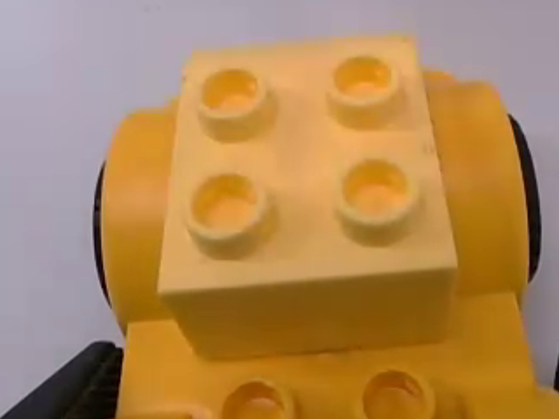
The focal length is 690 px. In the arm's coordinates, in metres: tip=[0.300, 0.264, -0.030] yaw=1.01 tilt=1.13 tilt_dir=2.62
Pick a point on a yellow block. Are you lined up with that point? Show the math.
Yellow block: pixel (310, 229)
Spot straight below the gripper: (339, 379)
Offset right in the image: about -0.001 m
Offset up in the image: about 0.005 m
Image right, in the arm's axes = (cos(yaw), sin(yaw)) = (cos(1.01), sin(1.01)) = (0.532, 0.847)
Image up, in the arm's axes = (-sin(yaw), cos(yaw)) = (-0.847, 0.532)
Move = offset right * image right + offset up * image up = -0.001 * (0.532, 0.847) + 0.005 * (-0.847, 0.532) = (-0.005, 0.002) m
Goal = tip + move = (0.300, 0.264) + (-0.005, 0.002) = (0.295, 0.266) m
Length of the move = sqrt((-0.005)^2 + 0.002^2) = 0.005 m
Lined up (within 0.02 m)? 0.005 < 0.02, so yes
